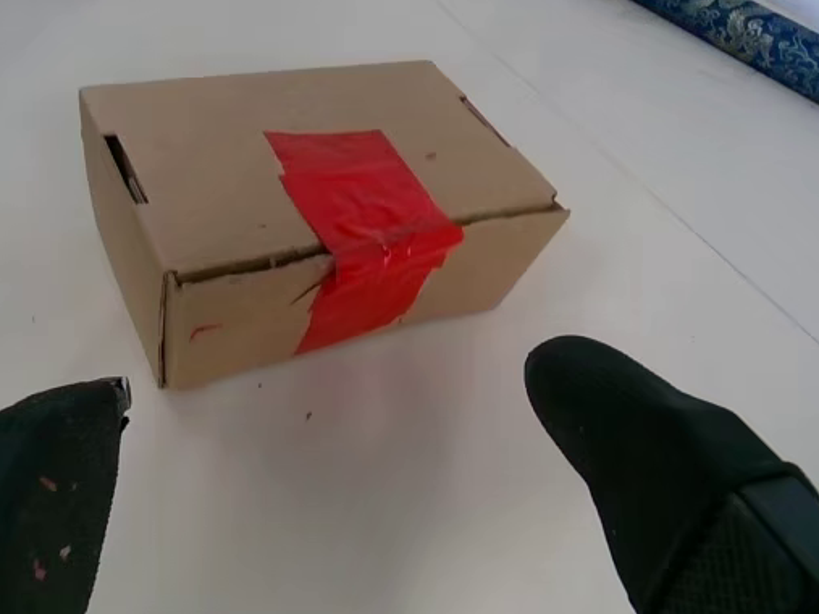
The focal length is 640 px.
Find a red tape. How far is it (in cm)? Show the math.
Position in the image: (349, 183)
Opposite edges: (356, 132), (385, 326)
Span in pixels = sqrt((385 - 356)**2 + (326 - 132)**2) = 196 px
True span ~ 6.3 cm
Depth = focal length * true span / span in pixels = 640 * 6.3 / 196 = 20.6 cm
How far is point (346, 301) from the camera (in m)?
0.19
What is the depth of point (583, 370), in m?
0.09
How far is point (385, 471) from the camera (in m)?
0.20
